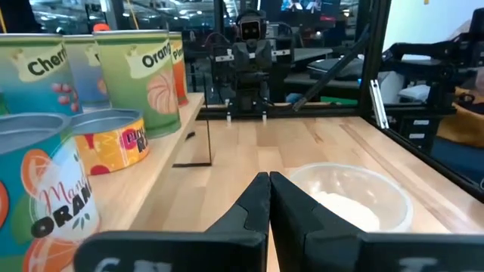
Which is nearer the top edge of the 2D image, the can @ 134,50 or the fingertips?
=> the can @ 134,50
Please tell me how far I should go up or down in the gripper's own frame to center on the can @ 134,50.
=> 55 mm up
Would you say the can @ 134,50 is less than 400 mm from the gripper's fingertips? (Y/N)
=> Y
